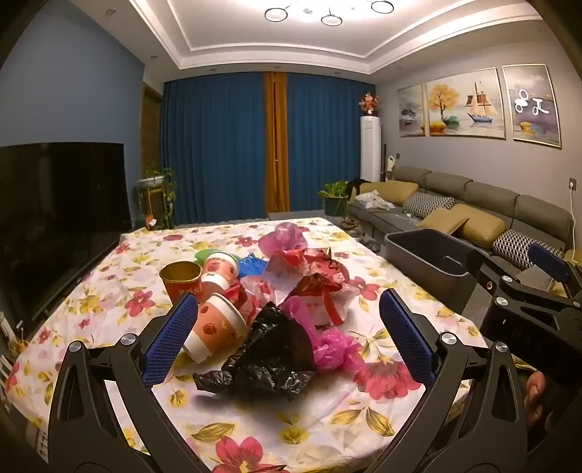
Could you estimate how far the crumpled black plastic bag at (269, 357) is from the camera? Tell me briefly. 21.1 centimetres.
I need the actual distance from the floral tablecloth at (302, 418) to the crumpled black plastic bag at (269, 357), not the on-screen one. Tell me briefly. ~8.2 centimetres
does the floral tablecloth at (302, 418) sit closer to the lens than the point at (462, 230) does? Yep
